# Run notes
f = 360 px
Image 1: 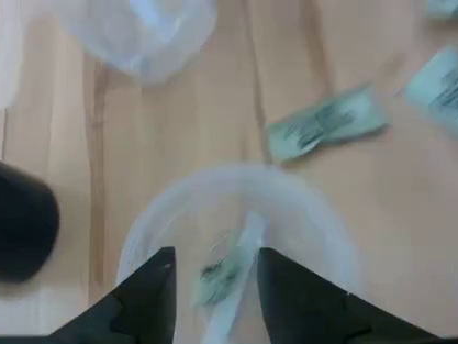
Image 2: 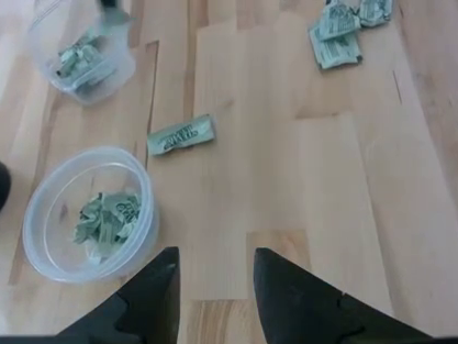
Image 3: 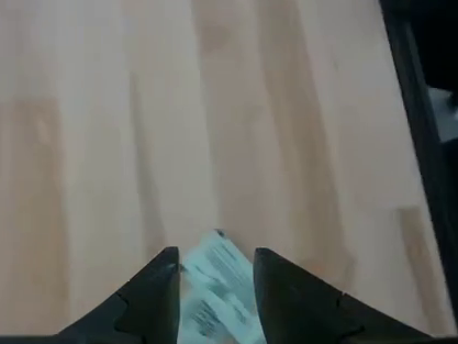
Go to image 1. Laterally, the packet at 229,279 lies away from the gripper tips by 0.014 m to the right.
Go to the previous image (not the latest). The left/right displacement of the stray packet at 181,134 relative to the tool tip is 0.014 m to the left.
